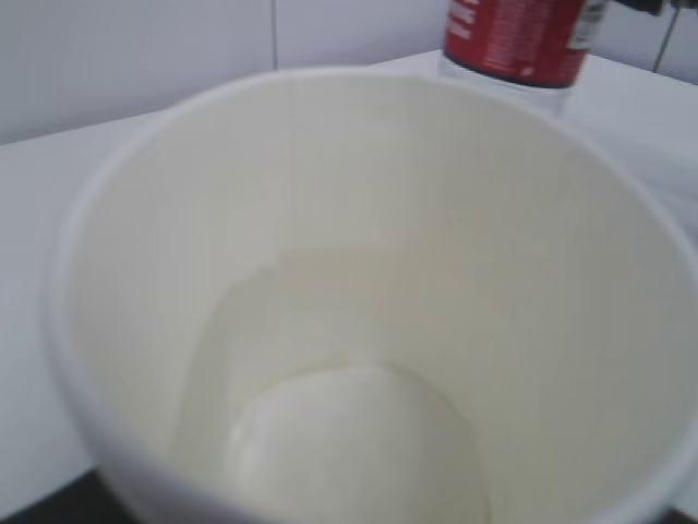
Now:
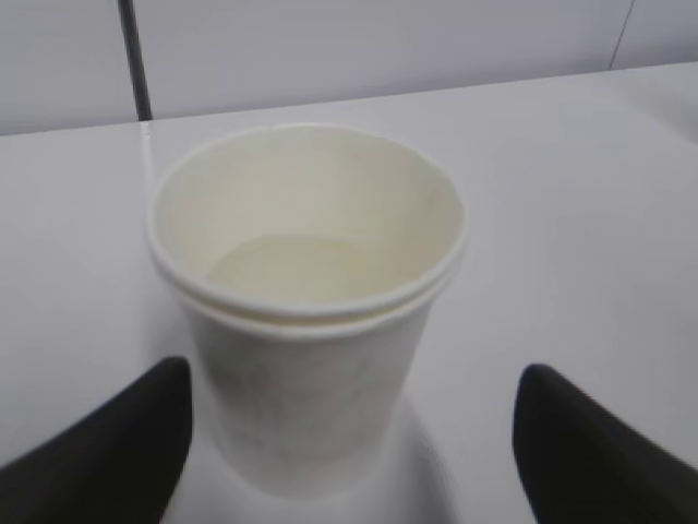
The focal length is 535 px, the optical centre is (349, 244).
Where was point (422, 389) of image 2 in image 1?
out of view
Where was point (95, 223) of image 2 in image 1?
out of view
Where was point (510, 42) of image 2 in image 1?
[160, 69]
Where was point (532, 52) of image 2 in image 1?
[192, 78]
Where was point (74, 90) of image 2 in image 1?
out of view
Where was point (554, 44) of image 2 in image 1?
[215, 67]
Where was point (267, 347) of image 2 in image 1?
moved
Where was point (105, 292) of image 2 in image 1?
out of view
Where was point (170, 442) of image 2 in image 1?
on the gripper
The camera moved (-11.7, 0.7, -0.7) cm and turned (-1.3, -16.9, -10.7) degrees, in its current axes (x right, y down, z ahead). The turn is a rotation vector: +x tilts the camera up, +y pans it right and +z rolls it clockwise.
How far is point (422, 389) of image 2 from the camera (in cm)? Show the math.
In image 1: out of view, so can't triangulate
Estimated depth ≈ 17.9 cm
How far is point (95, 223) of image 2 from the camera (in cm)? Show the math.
In image 1: out of view, so can't triangulate
Estimated depth ≈ 23.9 cm
